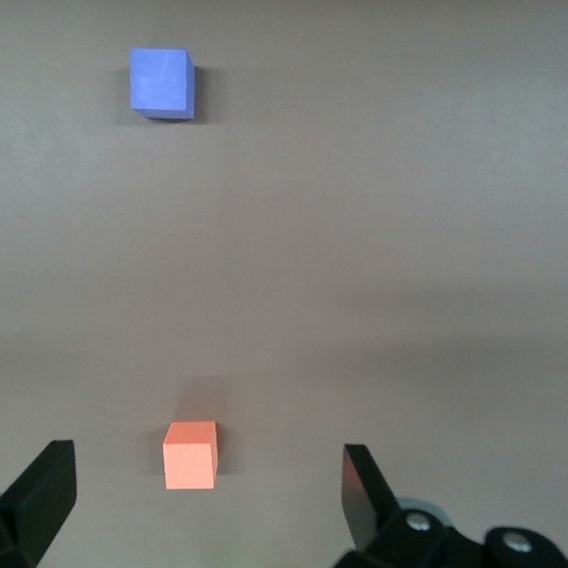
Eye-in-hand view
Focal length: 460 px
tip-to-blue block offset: 7 cm to the left / 24 cm up / 35 cm forward
